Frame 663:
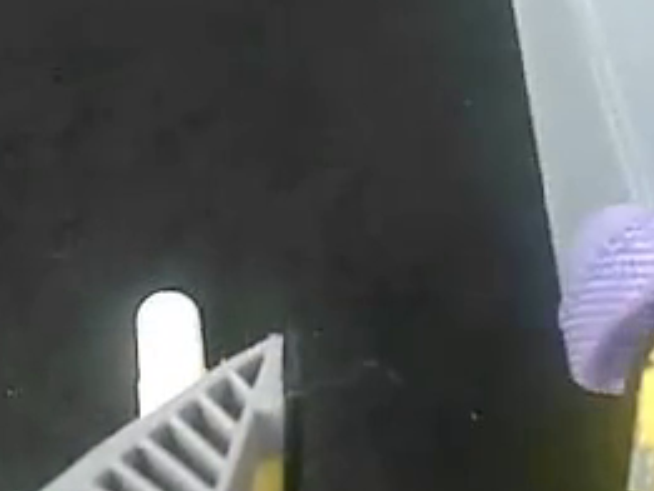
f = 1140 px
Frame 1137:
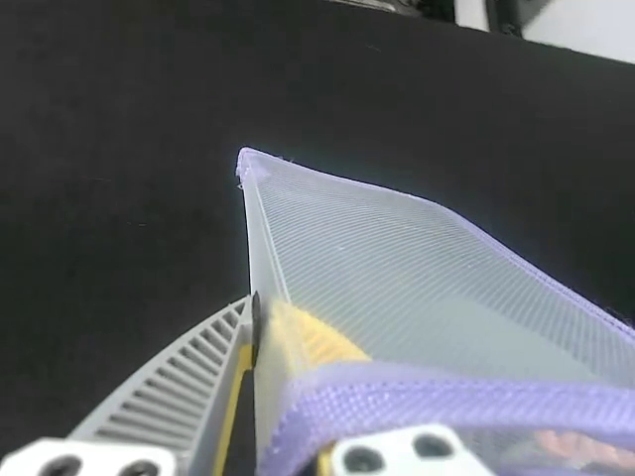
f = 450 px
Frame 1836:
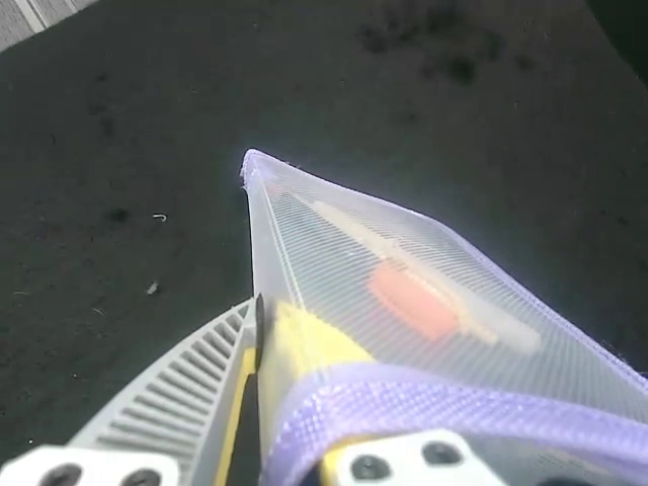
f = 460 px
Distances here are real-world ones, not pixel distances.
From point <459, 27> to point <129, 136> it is 0.230 m.
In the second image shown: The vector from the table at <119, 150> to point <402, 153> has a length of 0.211 m.
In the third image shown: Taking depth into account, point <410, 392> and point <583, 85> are 0.305 m apart.
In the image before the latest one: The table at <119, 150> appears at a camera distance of 0.321 m.
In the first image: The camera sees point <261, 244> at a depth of 0.221 m.
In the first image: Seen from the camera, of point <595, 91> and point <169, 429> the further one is point <595, 91>.
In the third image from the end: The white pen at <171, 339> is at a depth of 0.212 m.
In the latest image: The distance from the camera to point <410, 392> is 0.094 m.
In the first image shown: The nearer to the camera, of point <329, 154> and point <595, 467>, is point <595, 467>.
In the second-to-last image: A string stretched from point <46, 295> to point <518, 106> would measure 0.387 m.
